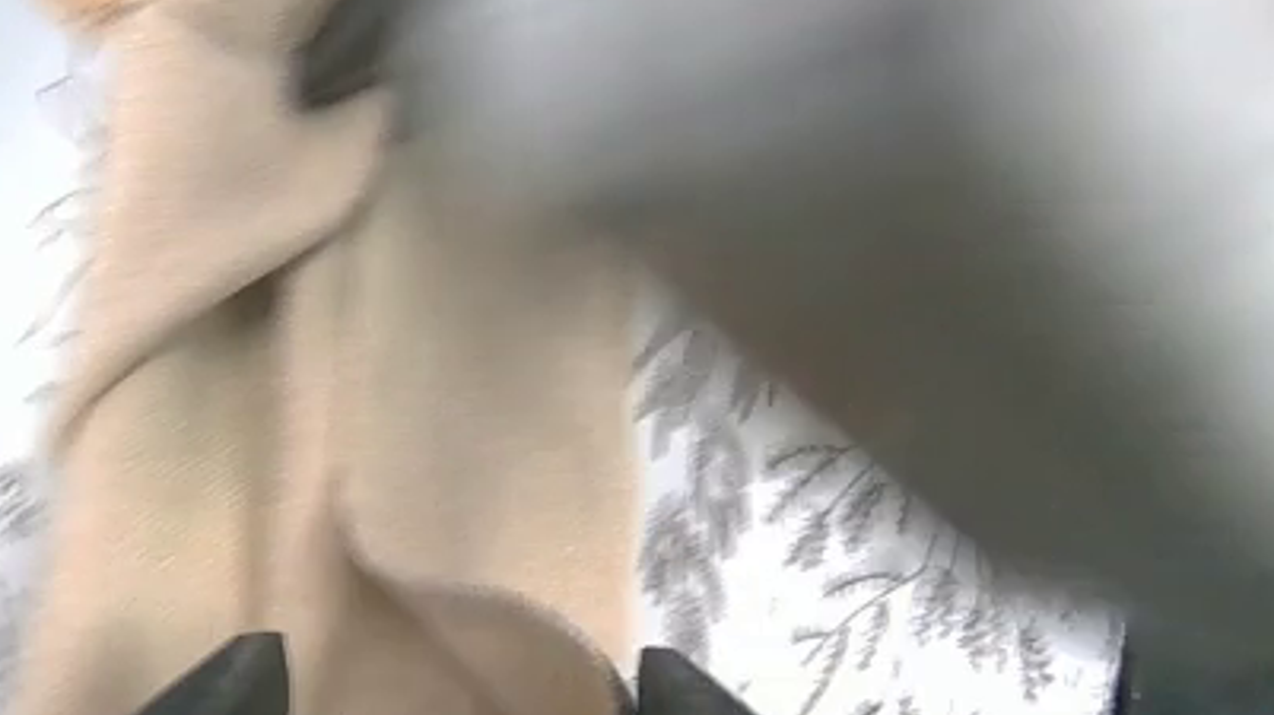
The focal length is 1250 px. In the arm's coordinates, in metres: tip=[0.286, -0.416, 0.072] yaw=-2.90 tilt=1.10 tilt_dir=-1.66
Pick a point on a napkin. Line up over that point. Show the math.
Napkin: at (430, 478)
Where the gripper would land: (319, 670)
Error right in the image ~ 0.016 m
Error up in the image ~ 0.029 m
Image right, in the arm's axes = (cos(yaw), sin(yaw)) = (cos(-2.90), sin(-2.90)) = (-0.971, -0.239)
Image up, in the arm's axes = (-sin(yaw), cos(yaw)) = (0.239, -0.971)
Move = error right * image right + error up * image up = 0.016 * (-0.971, -0.239) + 0.029 * (0.239, -0.971) = (-0.009, -0.032) m
Target = tip + move = (0.286, -0.416) + (-0.009, -0.032) = (0.277, -0.448) m
Length of the move = sqrt((-0.009)**2 + (-0.032)**2) = 0.033 m
Lined up to begin with (within 0.02 m)? 0.033 >= 0.02, so no
